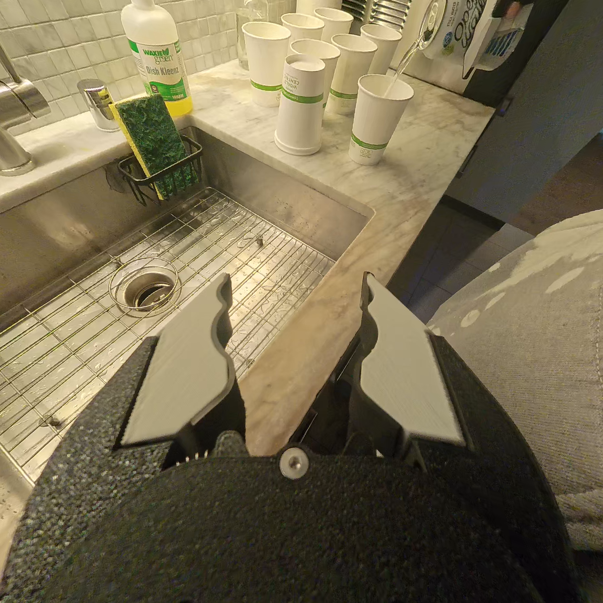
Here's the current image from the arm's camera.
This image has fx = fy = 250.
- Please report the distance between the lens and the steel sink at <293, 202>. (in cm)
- Roughly 50.8 centimetres.
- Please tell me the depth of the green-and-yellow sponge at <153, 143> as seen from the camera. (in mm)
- Somewhere near 451 millimetres.
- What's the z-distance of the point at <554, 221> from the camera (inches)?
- 74.5 inches.
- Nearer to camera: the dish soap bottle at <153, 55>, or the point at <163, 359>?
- The point at <163, 359> is nearer the lens.
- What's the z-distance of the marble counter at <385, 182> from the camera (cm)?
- About 45.4 centimetres from the camera.
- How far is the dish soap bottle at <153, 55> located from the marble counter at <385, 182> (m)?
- roughly 0.434 metres
